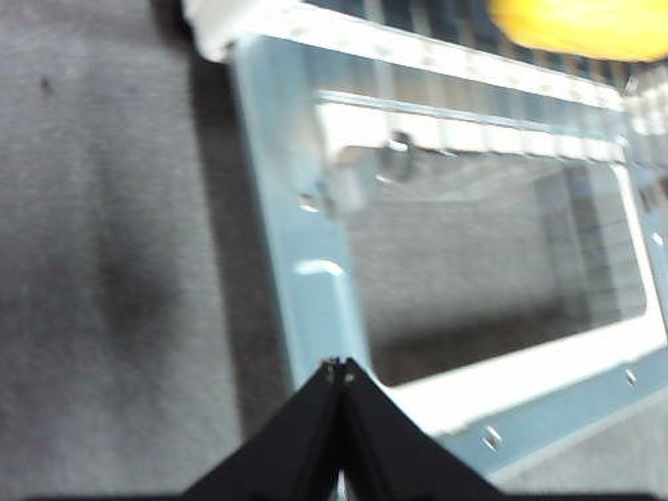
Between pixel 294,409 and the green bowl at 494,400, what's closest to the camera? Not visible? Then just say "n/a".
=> n/a
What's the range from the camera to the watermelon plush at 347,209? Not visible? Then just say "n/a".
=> n/a
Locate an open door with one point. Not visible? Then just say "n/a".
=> 290,229
